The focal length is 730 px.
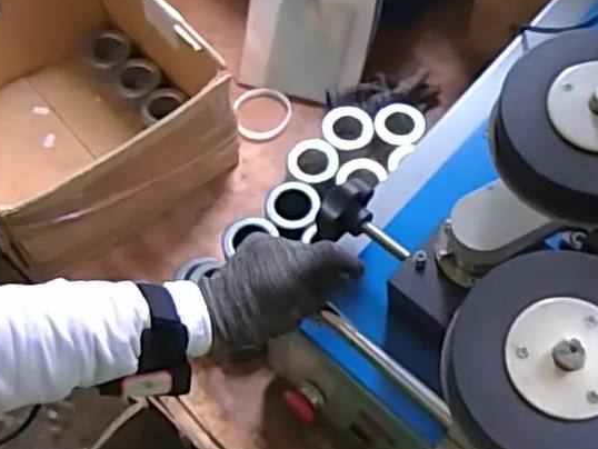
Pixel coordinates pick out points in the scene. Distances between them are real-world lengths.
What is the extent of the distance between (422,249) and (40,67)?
650 millimetres

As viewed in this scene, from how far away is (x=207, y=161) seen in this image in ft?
2.977

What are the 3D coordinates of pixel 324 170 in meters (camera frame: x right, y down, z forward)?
(0.034, -0.070, 0.957)

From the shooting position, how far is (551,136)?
0.487 meters

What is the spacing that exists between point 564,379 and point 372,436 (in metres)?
0.332

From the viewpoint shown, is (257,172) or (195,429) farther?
(257,172)

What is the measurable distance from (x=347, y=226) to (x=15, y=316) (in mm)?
289

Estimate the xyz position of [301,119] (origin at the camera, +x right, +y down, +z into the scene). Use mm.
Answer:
(5, -147, 1028)

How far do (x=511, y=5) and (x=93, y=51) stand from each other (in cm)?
56.9

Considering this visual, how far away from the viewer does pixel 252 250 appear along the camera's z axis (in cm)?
54.2

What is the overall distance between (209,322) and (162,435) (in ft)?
1.859

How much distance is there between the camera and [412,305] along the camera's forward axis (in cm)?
61.2

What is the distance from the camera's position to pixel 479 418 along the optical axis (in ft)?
1.361

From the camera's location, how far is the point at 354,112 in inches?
38.17

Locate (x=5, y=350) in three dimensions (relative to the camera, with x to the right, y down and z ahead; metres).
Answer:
(-0.179, 0.077, 0.450)

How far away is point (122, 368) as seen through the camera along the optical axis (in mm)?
506

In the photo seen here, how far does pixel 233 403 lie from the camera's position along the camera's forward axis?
815mm

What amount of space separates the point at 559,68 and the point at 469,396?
0.237 meters

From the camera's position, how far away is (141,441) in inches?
39.89
